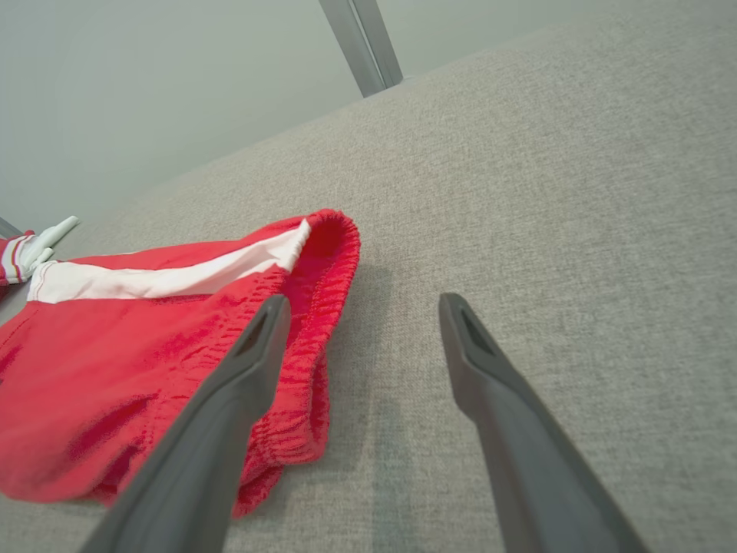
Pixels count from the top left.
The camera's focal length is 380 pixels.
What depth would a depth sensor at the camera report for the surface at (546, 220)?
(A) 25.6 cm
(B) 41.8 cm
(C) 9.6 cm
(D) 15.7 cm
D
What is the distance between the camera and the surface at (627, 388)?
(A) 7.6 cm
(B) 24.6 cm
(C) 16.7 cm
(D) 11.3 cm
D
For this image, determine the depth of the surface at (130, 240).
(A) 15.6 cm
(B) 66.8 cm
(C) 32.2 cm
C
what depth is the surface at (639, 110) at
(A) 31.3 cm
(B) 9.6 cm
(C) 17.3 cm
C
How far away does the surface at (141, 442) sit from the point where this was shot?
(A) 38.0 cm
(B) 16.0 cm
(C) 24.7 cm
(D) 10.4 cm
B
